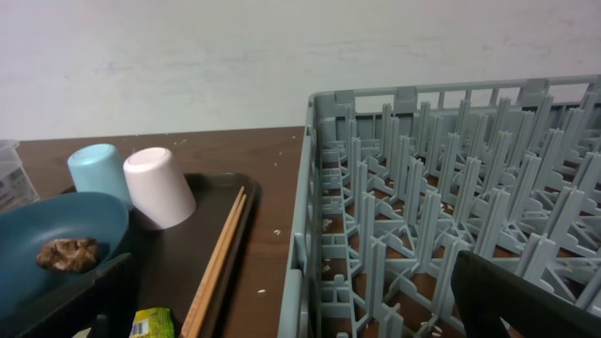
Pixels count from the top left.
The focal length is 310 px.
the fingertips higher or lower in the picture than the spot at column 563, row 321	Higher.
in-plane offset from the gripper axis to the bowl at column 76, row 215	Left: 27.2cm; down: 13.5cm.
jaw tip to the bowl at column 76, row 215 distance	38.6cm.
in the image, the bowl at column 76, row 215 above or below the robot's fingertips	Above.
